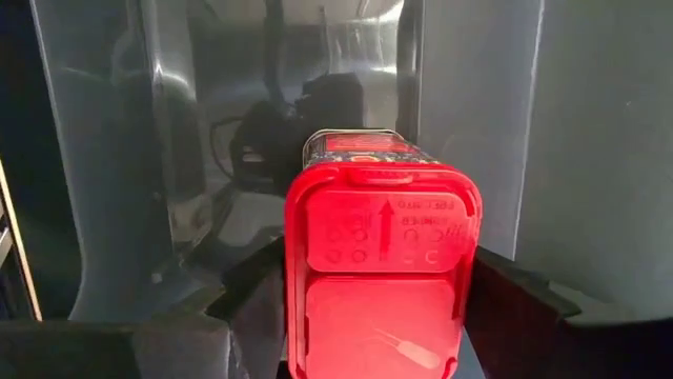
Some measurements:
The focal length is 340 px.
Prompt: whether the red lid at (381, 276) is farther from the viewer than pixel (628, 173)
Return a boolean.
Response: False

Prompt: Looking at this photo, what's the depth of pixel (531, 132), in inches? Tell me briefly.
Response: The depth at pixel (531, 132) is 6 inches.

Prompt: What distance is there between pixel (531, 132) and the red lid at (381, 276), in inches? Answer in a sentence.
Response: The distance of pixel (531, 132) from the red lid at (381, 276) is about 5 inches.

Prompt: From the camera's point of view, which is nearer: pixel (253, 56) or pixel (310, 250)? Answer in a sentence.
Response: Of the two, pixel (253, 56) and pixel (310, 250), the one nearest the camera is pixel (310, 250).

Prompt: Is pixel (424, 274) less than 1 inch away from where the picture was taken? Return a boolean.
Response: False

Prompt: How far from the camera would you say pixel (62, 261) is, in inches? Answer in a sentence.
Response: The estimated depth of pixel (62, 261) from the camera is 7 inches.

